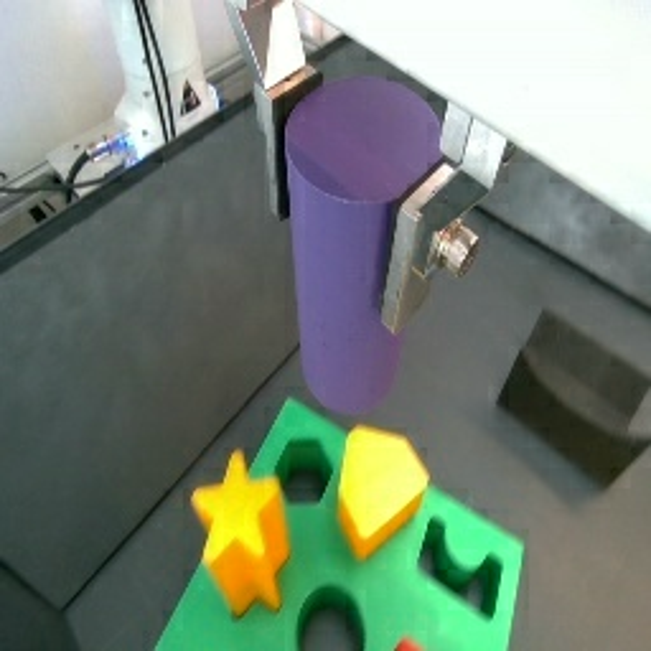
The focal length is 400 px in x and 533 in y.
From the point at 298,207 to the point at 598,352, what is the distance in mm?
449

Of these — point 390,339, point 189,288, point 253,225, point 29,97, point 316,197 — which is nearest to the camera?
point 316,197

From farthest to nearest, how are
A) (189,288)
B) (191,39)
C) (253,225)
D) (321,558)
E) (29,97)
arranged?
(29,97), (191,39), (253,225), (189,288), (321,558)

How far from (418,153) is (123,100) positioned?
641mm

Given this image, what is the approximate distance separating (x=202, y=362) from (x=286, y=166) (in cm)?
30.3

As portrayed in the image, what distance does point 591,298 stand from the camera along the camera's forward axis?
1.725ft

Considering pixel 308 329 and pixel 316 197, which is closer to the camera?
pixel 316 197

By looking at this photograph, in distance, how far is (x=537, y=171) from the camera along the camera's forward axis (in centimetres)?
57.3

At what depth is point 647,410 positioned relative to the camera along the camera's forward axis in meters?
0.442

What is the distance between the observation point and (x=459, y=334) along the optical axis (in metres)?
0.500

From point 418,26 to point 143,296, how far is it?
0.369m

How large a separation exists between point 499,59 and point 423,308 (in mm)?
467

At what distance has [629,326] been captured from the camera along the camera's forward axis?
1.644ft

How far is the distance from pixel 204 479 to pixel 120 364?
0.120 m

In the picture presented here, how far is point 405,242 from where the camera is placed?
11.7 cm

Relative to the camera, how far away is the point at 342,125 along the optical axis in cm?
13.7

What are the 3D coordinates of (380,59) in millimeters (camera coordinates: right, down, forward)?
(89, -288, 566)

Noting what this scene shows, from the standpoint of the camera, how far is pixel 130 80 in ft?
1.808

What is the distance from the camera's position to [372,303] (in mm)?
147

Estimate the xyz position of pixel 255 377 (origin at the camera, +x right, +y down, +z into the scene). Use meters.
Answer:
(-0.071, 0.043, 0.458)

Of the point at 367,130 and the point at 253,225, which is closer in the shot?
the point at 367,130

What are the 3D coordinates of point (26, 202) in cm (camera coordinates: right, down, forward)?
(-50.2, -16.3, 68.0)

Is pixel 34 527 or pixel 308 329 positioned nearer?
pixel 308 329
